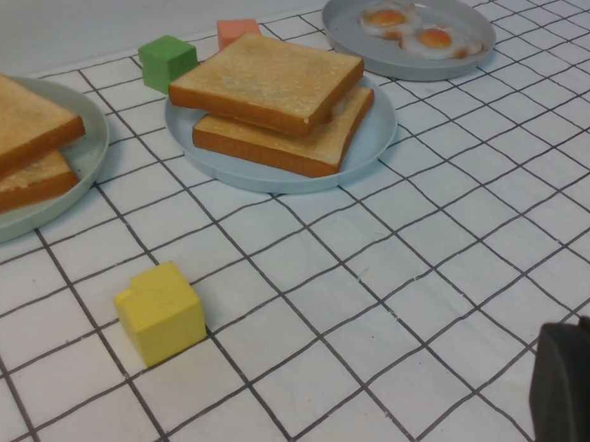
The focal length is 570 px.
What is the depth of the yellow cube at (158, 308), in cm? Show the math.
True span ≈ 4.8 cm
Edge pixels: (140, 273), (180, 351)
Span in the image = √((180 − 140)² + (351 − 273)²) = 88 px
Depth = focal length × true span / span in the image = 570 × 4.8 / 88 = 31.1 cm
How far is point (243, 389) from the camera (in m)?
0.303
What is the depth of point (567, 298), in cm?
37.1
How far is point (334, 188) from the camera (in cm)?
43.2
